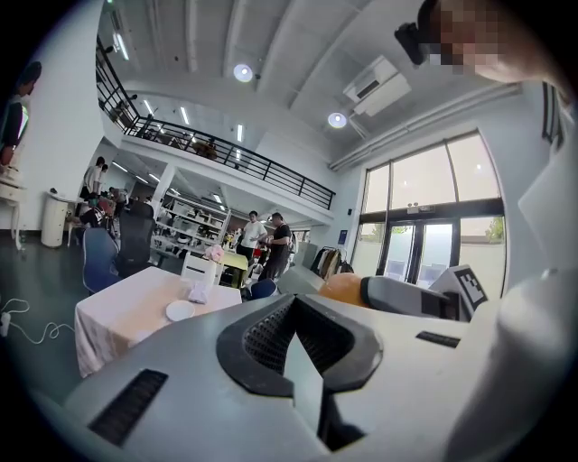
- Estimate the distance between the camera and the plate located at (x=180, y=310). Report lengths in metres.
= 0.44
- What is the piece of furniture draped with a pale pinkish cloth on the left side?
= A table
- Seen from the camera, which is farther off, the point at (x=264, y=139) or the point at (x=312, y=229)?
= point at (x=312, y=229)
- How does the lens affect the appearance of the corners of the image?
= The corners are darkened to black by strong vignetting from the wide-angle lens.
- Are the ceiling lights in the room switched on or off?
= The ceiling lights are switched on.
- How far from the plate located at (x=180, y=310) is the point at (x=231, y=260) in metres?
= 1.41
